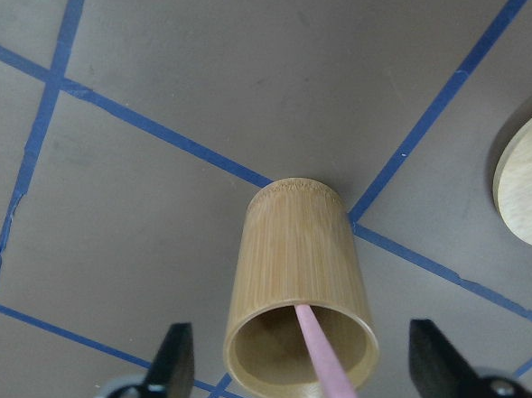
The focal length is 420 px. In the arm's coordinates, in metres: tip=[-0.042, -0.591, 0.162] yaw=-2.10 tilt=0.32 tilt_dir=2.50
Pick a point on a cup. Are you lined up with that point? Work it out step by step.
Cup: pixel (297, 258)
Going straight down, the gripper lands at: (299, 335)
Gap right in the image ≈ 0.002 m
Gap up in the image ≈ -0.013 m, after correcting for the viewing angle (in raw pixels, the point is above the landing spot)
Image right, in the arm's axes = (cos(yaw), sin(yaw)) = (cos(-2.10), sin(-2.10)) = (-0.505, -0.863)
Image up, in the arm's axes = (-sin(yaw), cos(yaw)) = (0.863, -0.505)
Move = gap right × image right + gap up × image up = 0.002 × (-0.505, -0.863) + (-0.013) × (0.863, -0.505) = (-0.012, 0.005) m
Goal = tip + move = (-0.042, -0.591) + (-0.012, 0.005) = (-0.054, -0.586) m
Distance to move = √((-0.012)² + 0.005²) = 0.013 m
Lined up (within 0.02 m)? 0.013 < 0.02, so yes
